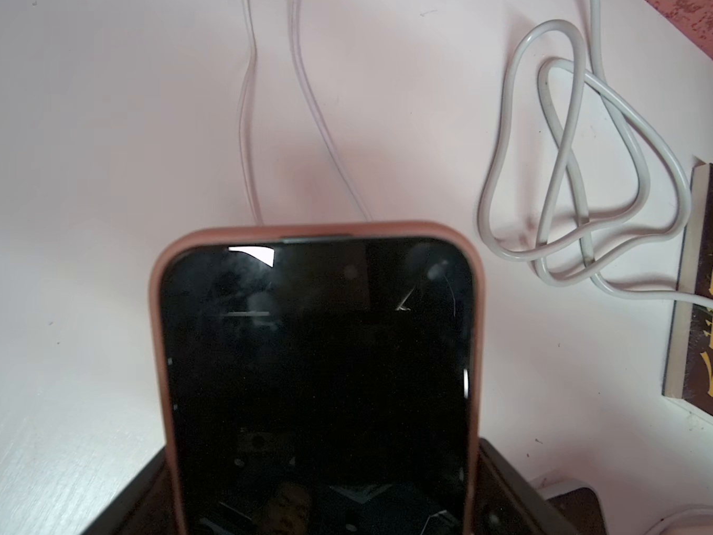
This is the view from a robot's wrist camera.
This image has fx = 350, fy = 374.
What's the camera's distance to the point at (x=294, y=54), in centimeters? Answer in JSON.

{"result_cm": 23.0}

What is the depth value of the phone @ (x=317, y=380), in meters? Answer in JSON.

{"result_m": 0.080}

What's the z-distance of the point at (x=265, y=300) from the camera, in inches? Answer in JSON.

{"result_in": 3.0}

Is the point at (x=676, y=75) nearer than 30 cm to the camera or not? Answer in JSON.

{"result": false}

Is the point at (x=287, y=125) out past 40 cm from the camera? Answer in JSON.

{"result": false}

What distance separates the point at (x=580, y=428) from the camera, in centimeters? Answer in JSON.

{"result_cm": 27.8}

